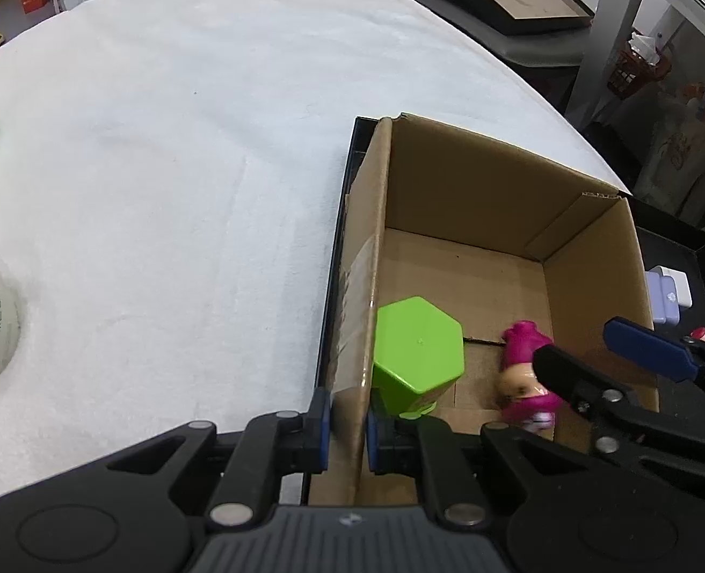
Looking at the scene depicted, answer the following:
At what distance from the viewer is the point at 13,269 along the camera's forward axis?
21.1cm

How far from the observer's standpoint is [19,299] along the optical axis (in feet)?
0.67

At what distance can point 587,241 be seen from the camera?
0.23 metres

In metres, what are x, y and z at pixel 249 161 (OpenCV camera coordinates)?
(-0.074, -0.091, 0.276)

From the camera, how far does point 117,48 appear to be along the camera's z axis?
0.32 m

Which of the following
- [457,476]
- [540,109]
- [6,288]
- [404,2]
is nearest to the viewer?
[457,476]

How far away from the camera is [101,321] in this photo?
0.689ft

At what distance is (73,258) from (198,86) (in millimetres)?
186

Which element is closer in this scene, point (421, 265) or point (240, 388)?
point (240, 388)

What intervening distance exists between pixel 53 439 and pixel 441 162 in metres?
0.28

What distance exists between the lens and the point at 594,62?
1.398 feet

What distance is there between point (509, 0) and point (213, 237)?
660mm

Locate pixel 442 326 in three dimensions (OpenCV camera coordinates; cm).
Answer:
(4.3, 1.9, 18.7)

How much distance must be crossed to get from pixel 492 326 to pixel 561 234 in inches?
3.09

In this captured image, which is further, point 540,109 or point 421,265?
point 540,109

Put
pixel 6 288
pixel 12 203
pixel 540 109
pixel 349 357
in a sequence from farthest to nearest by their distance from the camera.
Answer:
pixel 540 109 > pixel 12 203 > pixel 6 288 > pixel 349 357

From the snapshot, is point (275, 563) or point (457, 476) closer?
point (275, 563)

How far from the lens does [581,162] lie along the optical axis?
0.34 metres

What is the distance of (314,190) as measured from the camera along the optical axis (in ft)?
0.90

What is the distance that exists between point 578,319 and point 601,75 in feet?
1.47

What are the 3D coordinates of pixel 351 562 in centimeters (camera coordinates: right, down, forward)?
(0.0, 3.9, 4.7)

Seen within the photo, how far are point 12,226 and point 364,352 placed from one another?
0.29m

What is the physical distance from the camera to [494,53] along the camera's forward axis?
1.502ft
